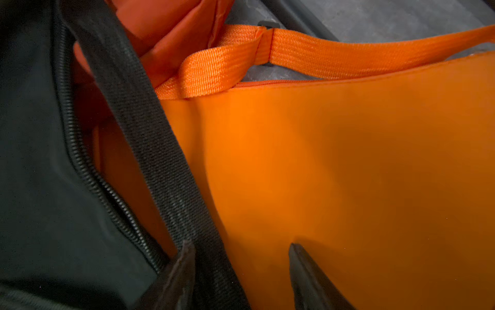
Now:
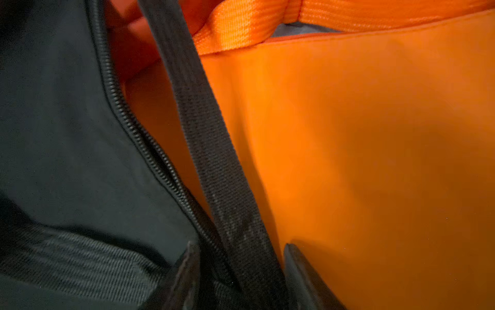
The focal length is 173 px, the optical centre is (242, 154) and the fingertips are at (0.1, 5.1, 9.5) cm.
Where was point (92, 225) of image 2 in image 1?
[51, 276]
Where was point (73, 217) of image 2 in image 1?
[31, 270]
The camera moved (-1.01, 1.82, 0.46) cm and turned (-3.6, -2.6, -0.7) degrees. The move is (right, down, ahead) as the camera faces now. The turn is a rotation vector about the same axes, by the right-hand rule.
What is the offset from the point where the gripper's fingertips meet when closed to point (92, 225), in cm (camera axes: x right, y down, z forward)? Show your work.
Match in image 1: (51, 276)
Lens distortion: small, but non-square pixels can throw off triangulation
Depth by eye ≈ 9.5 cm
Right of the camera ≈ -8.3 cm
Down from the camera ≈ 3.7 cm
Offset = (right, down, depth) - fingertips = (-8.3, 3.7, 9.5) - (0.1, 5.1, 9.5) = (-8.4, -1.4, 0.0) cm
If I closed now, would that point be between the fingertips? no
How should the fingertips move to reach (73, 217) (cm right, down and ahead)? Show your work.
Match in image 1: (31, 270)
Lens distortion: small, but non-square pixels can throw off triangulation
Depth by eye ≈ 9.5 cm
Right of the camera ≈ -9.4 cm
Down from the camera ≈ 3.2 cm
Offset = (right, down, depth) - fingertips = (-9.4, 3.2, 9.5) - (0.1, 5.1, 9.5) = (-9.5, -1.9, 0.0) cm
If I closed now, would that point be between the fingertips? no
